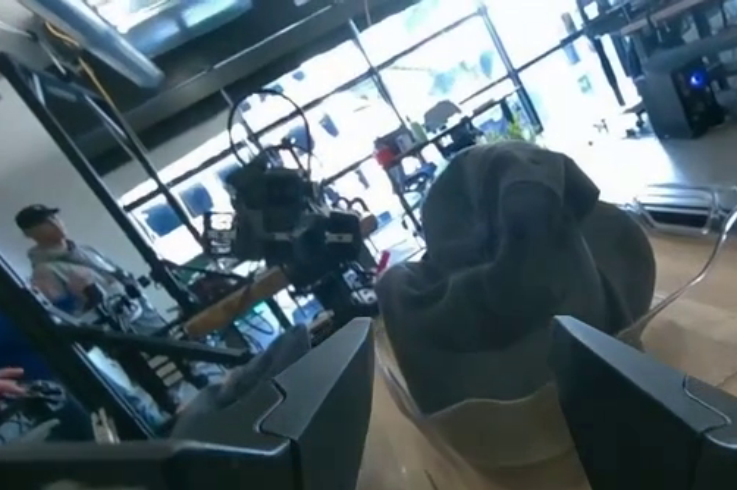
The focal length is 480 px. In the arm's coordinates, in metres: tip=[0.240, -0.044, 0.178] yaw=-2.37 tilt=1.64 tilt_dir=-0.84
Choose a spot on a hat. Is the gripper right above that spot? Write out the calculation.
Hat: at (517, 272)
Where the gripper would land: below the picture
Offset right in the picture ≈ 0.020 m
Offset up in the picture ≈ 0.174 m
Picture right, in the arm's axes = (cos(yaw), sin(yaw)) = (cos(-2.37), sin(-2.37)) = (-0.717, -0.697)
Picture up, in the arm's axes = (-sin(yaw), cos(yaw)) = (0.697, -0.717)
Move = offset right × picture right + offset up × picture up = 0.020 × (-0.717, -0.697) + 0.174 × (0.697, -0.717) = (0.107, -0.139) m
New position = tip + move = (0.240, -0.044) + (0.107, -0.139) = (0.347, -0.183) m
Length of the move = √(0.107² + (-0.139)²) = 0.175 m
Lined up (within 0.02 m)? 0.175 ≥ 0.02, so no
